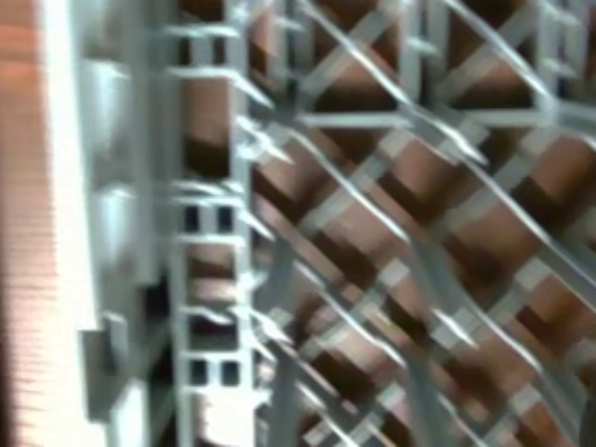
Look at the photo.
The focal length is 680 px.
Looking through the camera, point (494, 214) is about 28.3 centimetres away.
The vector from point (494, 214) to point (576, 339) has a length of 6.5 centimetres.
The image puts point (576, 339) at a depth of 29.6 centimetres.
